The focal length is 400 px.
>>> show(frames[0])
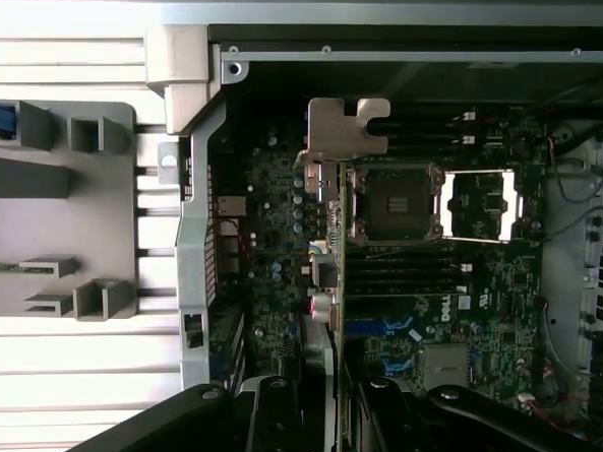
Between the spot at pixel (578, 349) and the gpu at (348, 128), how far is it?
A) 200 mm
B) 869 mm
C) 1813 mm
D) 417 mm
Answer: D
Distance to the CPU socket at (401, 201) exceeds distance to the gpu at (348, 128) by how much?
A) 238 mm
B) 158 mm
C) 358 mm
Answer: A
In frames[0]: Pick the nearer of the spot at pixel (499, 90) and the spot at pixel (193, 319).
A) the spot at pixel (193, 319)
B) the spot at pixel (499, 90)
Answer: A
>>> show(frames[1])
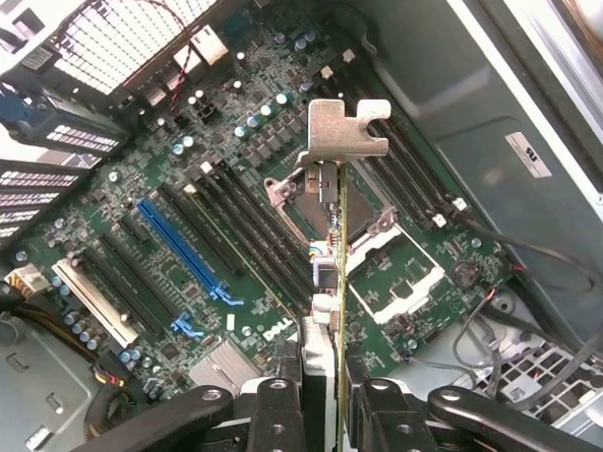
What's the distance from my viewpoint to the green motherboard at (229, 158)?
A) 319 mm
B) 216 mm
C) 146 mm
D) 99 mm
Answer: A
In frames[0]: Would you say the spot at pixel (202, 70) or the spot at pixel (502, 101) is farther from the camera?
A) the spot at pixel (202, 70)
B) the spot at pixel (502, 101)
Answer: B
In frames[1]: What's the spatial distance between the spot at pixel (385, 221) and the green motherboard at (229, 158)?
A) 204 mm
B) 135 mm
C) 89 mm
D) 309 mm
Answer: B
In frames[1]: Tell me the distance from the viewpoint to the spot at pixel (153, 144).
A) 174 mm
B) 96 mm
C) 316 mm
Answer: C
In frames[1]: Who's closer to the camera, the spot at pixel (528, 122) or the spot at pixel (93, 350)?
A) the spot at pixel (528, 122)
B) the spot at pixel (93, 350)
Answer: A
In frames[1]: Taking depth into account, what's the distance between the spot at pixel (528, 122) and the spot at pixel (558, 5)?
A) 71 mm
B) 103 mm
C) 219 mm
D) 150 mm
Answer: C
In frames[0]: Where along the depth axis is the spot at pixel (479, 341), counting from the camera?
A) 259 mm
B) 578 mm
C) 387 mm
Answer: C
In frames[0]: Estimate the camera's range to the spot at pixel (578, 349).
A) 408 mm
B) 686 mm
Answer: A
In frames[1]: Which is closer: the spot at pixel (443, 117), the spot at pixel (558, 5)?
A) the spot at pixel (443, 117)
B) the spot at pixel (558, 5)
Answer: A
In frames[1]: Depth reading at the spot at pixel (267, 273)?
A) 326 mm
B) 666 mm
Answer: A
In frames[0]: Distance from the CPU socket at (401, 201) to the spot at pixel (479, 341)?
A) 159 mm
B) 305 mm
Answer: A
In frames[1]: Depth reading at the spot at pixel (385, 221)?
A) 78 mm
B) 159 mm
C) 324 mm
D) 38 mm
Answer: C
